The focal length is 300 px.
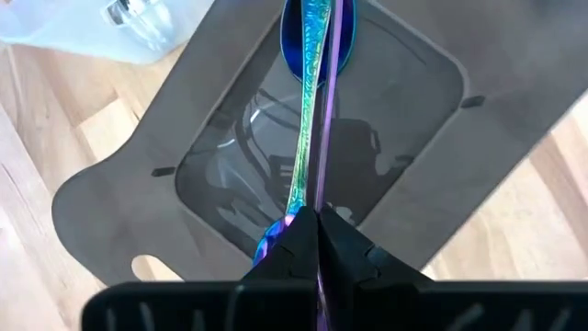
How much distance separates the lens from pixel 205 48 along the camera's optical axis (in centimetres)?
19.8

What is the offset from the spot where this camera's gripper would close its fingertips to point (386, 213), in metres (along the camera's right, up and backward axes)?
(0.050, -0.011, -0.080)

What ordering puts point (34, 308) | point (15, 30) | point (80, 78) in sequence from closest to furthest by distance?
1. point (15, 30)
2. point (80, 78)
3. point (34, 308)

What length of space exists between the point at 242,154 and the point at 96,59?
128 mm

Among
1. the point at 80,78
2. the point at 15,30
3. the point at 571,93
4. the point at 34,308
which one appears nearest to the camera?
the point at 15,30

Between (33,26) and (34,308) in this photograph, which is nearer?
(33,26)

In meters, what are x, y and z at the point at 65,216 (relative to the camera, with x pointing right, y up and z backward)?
(-0.176, -0.039, -0.232)

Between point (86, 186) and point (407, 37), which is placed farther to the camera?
point (86, 186)

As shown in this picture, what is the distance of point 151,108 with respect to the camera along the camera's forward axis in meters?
0.210

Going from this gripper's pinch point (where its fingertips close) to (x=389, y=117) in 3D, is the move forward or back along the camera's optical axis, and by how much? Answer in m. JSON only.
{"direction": "forward", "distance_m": 0.075}

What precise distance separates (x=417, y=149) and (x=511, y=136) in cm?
5.3

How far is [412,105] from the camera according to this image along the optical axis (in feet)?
0.596

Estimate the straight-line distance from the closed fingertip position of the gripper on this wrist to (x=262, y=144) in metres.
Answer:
0.100

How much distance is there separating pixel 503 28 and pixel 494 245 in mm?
129

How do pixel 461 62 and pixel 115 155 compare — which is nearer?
pixel 461 62

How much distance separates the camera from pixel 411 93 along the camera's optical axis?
0.181 metres

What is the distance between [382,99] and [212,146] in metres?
0.115

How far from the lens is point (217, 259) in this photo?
213 mm

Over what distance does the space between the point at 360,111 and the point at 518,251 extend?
128 mm

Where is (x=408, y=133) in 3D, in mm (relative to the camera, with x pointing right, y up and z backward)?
(72, 20, -184)

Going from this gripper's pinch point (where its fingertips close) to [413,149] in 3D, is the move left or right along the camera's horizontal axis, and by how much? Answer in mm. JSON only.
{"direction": "right", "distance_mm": 65}

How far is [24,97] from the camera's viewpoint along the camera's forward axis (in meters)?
0.227

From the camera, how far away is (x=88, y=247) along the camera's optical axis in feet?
0.758

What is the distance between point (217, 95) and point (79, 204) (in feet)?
0.459

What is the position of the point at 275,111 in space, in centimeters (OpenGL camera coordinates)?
(-1.0, 3.6, -19.5)

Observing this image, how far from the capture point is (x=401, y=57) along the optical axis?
0.180m

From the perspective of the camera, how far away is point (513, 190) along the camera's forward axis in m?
0.177
